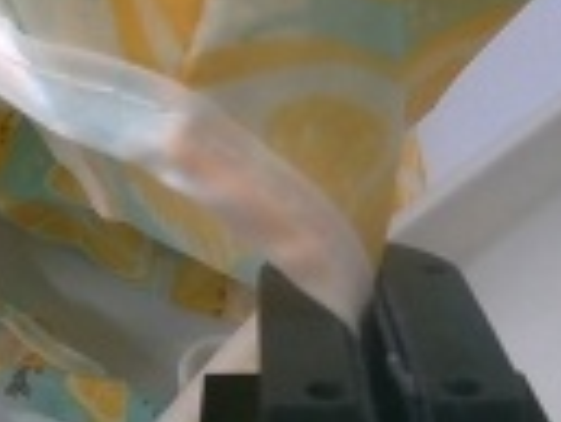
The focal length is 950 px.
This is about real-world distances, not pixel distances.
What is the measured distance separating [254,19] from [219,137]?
0.046 ft

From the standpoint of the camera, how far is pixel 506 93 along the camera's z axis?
0.29 m

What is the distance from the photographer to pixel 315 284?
104mm

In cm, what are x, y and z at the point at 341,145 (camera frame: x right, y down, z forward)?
(0.6, -0.7, 10.3)

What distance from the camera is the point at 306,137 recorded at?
0.10m

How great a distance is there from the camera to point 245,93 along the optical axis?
10.3 cm

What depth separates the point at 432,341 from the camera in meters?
0.09

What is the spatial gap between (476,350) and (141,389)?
0.582 ft

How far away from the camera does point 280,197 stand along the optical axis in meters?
0.10

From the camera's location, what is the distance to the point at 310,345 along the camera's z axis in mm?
88

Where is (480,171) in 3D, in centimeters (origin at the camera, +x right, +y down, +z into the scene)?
(4.9, -0.9, 23.6)

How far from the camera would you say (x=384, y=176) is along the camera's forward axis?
0.10m

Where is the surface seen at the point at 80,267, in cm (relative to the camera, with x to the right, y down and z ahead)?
(-5.9, 1.7, 27.5)

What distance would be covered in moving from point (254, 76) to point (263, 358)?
0.03 meters

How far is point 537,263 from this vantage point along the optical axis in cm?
25.5
